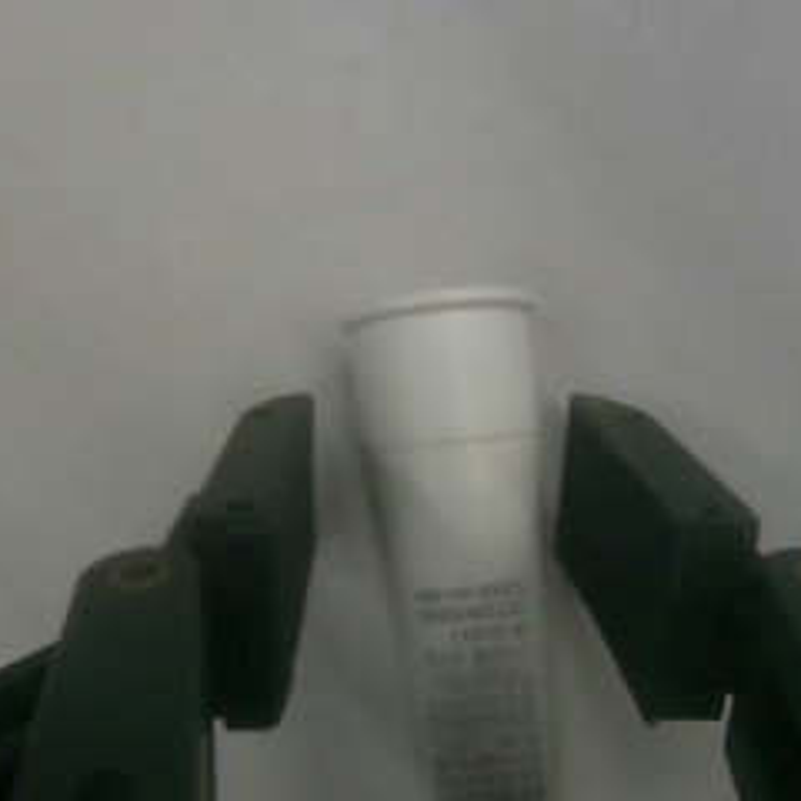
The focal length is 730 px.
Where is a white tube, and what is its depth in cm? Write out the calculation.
Location: (452, 502)
Edges: (390, 554), (539, 541)
Size in the image = √((539 − 390)² + (554 − 541)²) = 150 px
Physical size ≈ 1.9 cm
Distance = focal length × physical size ÷ size in the image = 730 × 1.9 ÷ 150 = 9.2 cm
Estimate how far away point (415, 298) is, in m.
0.091
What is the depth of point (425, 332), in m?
0.091
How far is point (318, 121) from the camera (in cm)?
11.9
